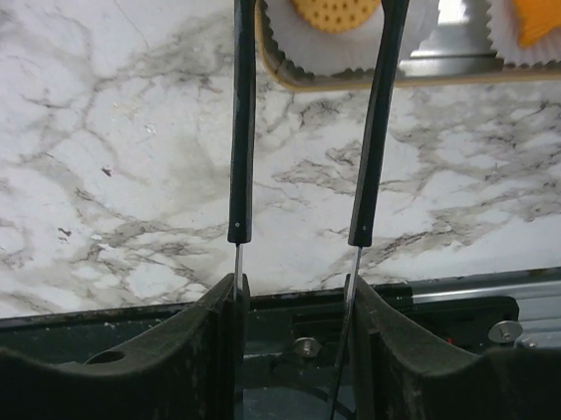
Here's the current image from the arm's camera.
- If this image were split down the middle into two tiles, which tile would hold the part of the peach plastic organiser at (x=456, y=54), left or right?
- Right
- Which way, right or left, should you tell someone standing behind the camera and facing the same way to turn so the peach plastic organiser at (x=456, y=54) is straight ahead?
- Right
